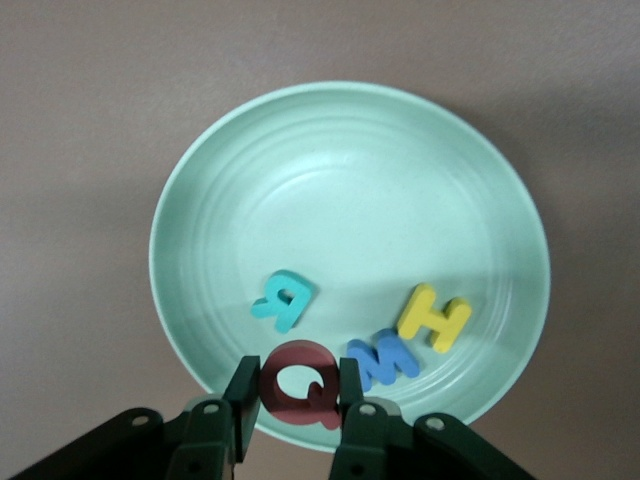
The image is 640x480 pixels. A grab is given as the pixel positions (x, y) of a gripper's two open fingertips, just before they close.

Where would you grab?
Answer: [[247, 275], [318, 320]]

